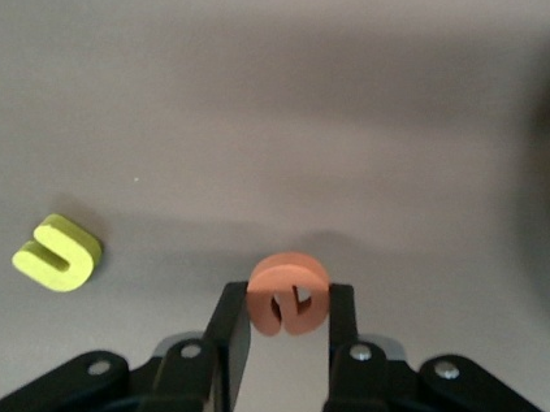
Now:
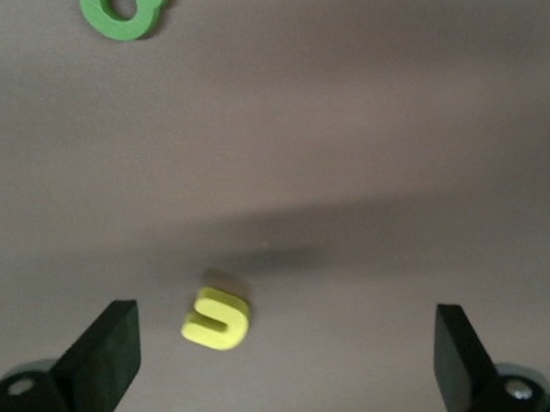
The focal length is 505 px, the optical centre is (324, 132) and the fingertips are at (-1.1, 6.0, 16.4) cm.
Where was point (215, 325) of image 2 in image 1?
[54, 261]
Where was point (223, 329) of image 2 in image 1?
[62, 267]
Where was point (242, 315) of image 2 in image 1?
[90, 257]
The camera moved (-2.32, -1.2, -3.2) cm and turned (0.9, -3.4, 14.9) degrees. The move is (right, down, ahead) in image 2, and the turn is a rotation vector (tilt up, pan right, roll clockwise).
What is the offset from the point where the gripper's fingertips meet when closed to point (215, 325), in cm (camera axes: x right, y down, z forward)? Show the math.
Same point in image 1: (54, 261)
Lens distortion: small
With the camera's turn undone = (54, 261) rotated by (-0.9, 3.4, -14.9) degrees = (132, 326)
Disparity in x = 132 − 215 = -83 px
Pixels from centre = 132 − 324 = -192 px
Depth = (focal length × move right − pixels from centre × move ahead) / disparity = (505 × (-2.32) − (-192) × (-3.2)) / (-83) = (-1171.6 − 614.4) / (-83) = -1786 / (-83) = 21.5 cm
Right of the camera = (x − centre x) × depth / focal length = (215 − 324) × 21.5 / 505 = -4.6 cm
Down from the camera = (y − centre y) × depth / focal length = (325 − 132) × 21.5 / 505 = 8.2 cm
From the fingertips = (right, down, depth) − fingertips = (-4.6, 8.2, 21.5) − (-1.1, 6.0, 16.4) = (-3.5, 2.2, 5.1) cm
Is that point where the fingertips would close? no
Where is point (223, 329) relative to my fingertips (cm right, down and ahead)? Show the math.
Same point in image 1: (62, 267)
Lens distortion: small
With the camera's turn undone = (62, 267) rotated by (-0.9, 3.4, -14.9) degrees = (140, 330)
Disparity in x = 140 − 223 = -83 px
Pixels from centre = 140 − 324 = -184 px
Depth = (focal length × move right − pixels from centre × move ahead) / disparity = (505 × (-2.32) − (-184) × (-3.2)) / (-83) = (-1171.6 − 588.8) / (-83) = -1760.4 / (-83) = 21.2 cm
Right of the camera = (x − centre x) × depth / focal length = (223 − 324) × 21.2 / 505 = -4.2 cm
Down from the camera = (y − centre y) × depth / focal length = (329 − 132) × 21.2 / 505 = 8.3 cm
From the fingertips = (right, down, depth) − fingertips = (-4.2, 8.3, 21.2) − (-1.1, 6.0, 16.4) = (-3.1, 2.3, 4.8) cm
Is that point where the fingertips would close? no
